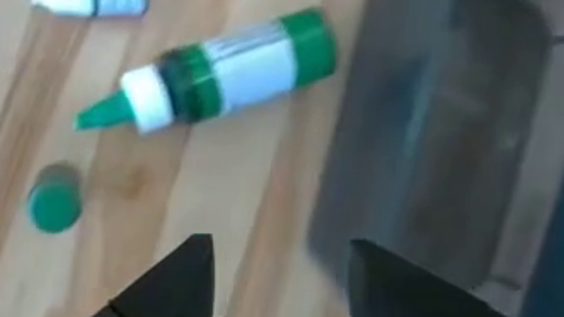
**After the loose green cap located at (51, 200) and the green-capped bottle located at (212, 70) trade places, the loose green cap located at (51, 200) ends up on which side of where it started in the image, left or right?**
Right.

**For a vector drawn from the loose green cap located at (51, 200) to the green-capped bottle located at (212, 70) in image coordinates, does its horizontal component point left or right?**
Right.

